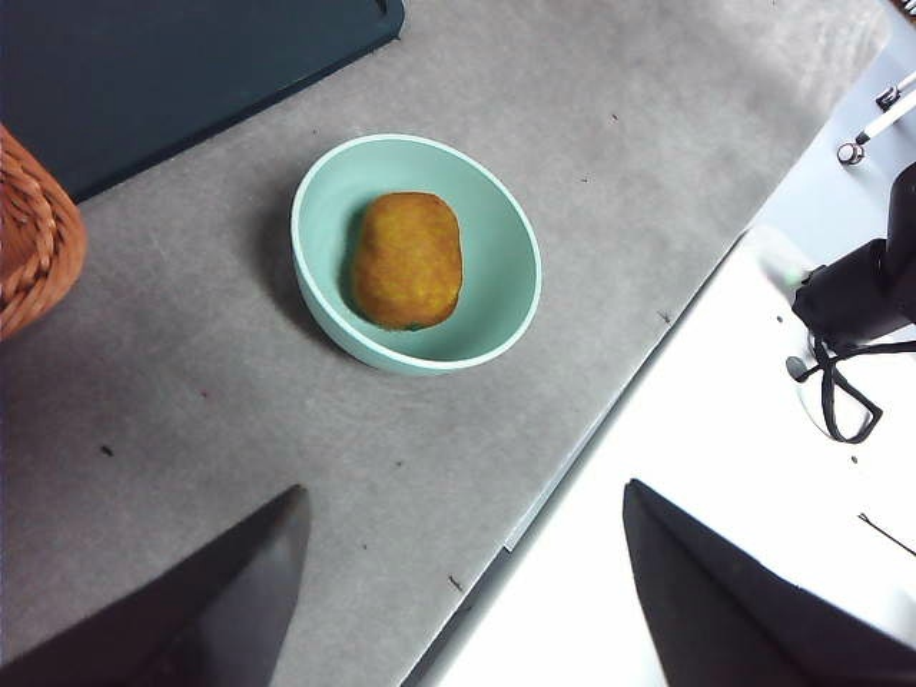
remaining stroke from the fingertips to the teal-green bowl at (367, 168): 0.22 metres
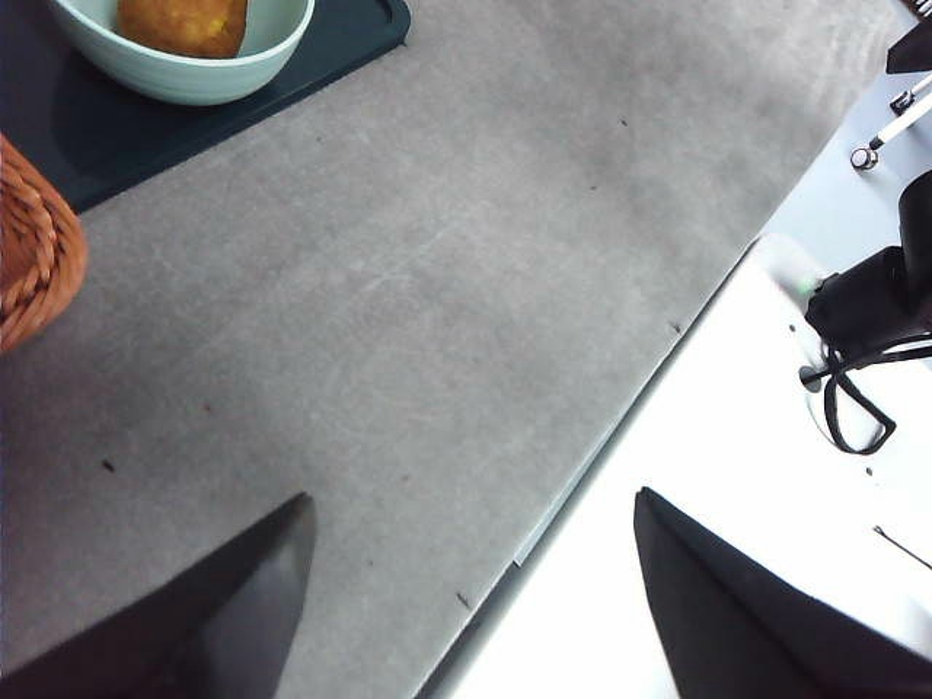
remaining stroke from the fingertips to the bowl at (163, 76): 0.21 metres
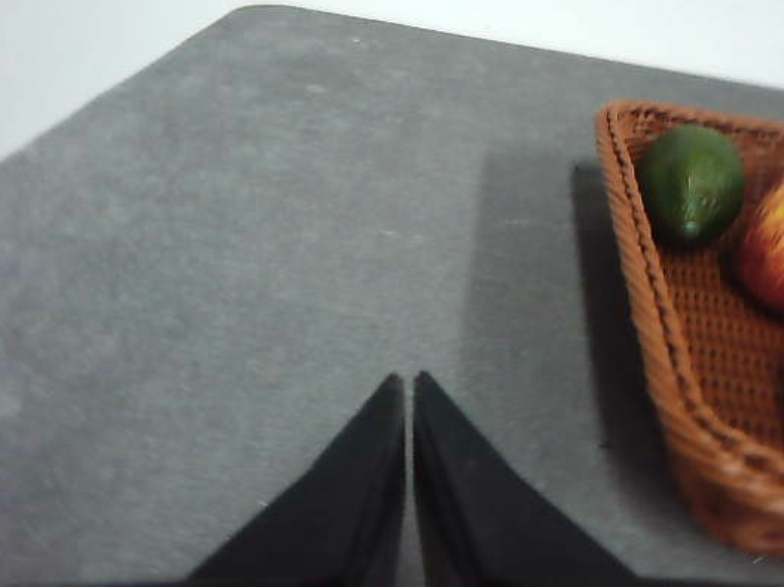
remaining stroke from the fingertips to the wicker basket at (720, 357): 0.16 metres
